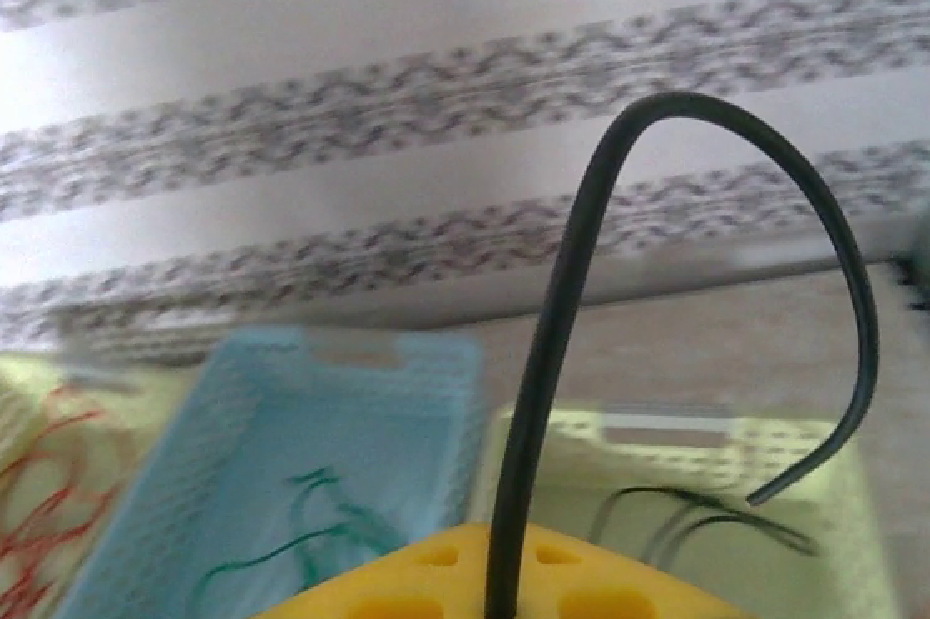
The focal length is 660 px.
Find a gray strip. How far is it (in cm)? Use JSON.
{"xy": [919, 17], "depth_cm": 43.2}
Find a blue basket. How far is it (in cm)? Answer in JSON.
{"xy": [378, 411], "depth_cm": 52.5}
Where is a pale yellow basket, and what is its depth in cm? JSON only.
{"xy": [829, 611], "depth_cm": 37.5}
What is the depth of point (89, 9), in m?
0.407
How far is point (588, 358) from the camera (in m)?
0.539
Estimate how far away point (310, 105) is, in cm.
46.1
